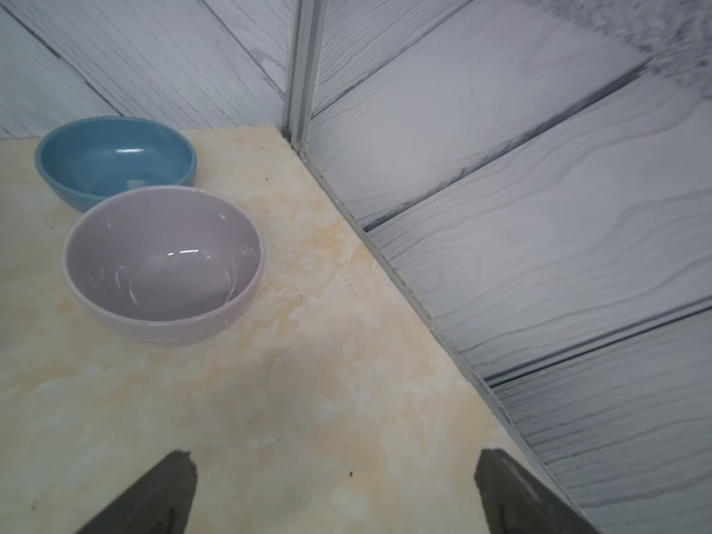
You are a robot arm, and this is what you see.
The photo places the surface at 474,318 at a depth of 311 millimetres.
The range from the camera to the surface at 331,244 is 317 millimetres.
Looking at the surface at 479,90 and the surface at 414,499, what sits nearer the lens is the surface at 414,499.
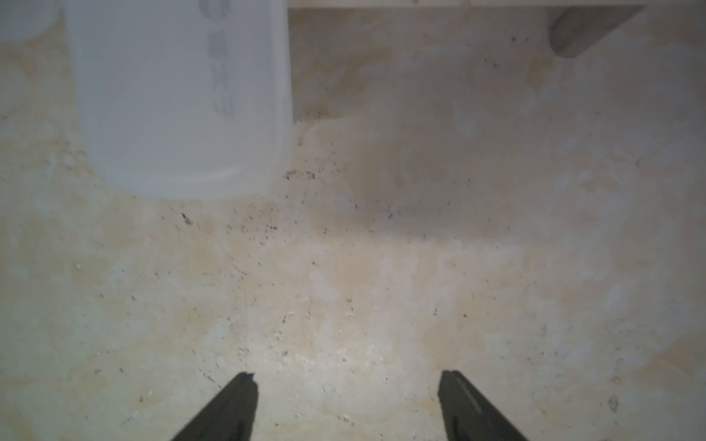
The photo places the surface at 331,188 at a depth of 167 millimetres.
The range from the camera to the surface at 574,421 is 177 millimetres.
